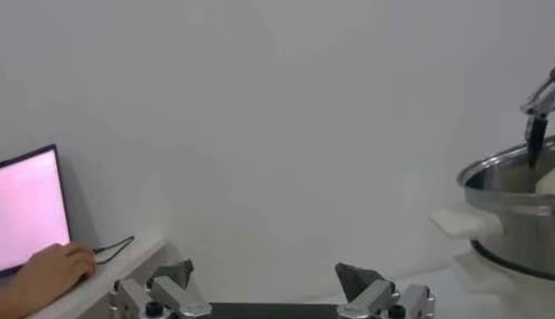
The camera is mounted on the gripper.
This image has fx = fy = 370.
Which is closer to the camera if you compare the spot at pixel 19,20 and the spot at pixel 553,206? spot at pixel 553,206
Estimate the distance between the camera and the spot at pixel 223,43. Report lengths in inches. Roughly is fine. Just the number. 28
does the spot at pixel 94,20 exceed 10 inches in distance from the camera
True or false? true
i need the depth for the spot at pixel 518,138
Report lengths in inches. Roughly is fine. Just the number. 26
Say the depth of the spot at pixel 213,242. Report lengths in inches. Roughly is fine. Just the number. 29
